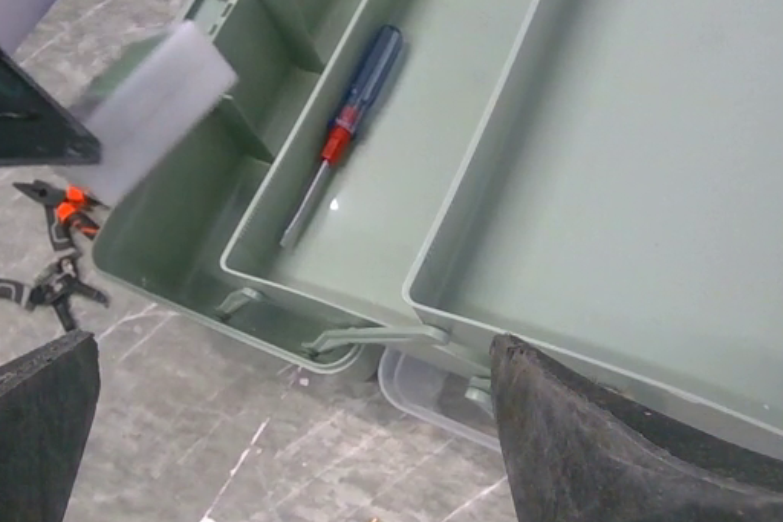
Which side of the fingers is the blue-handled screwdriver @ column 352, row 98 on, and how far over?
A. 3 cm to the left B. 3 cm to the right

B

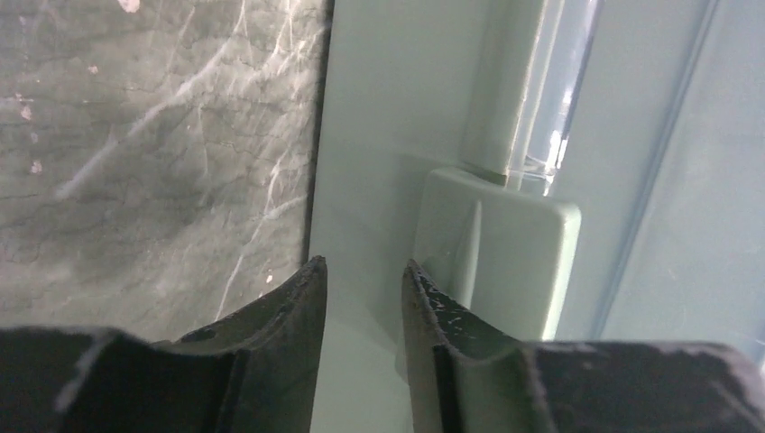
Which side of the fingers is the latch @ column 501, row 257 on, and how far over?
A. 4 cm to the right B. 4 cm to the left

A

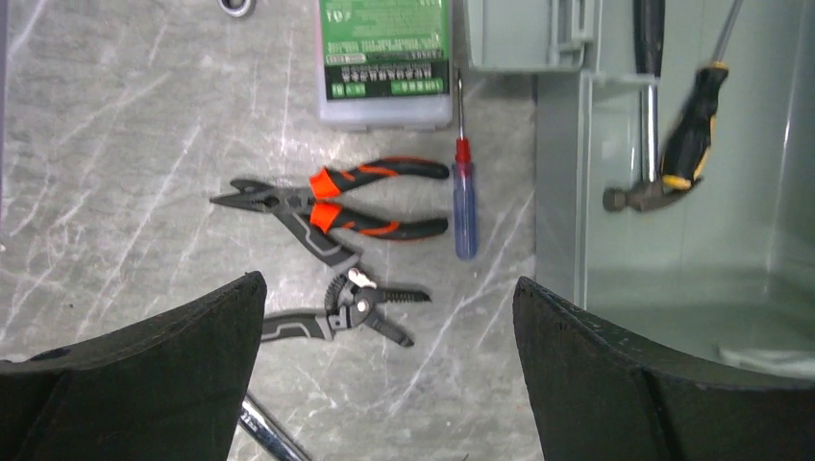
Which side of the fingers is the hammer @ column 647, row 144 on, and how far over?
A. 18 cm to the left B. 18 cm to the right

B

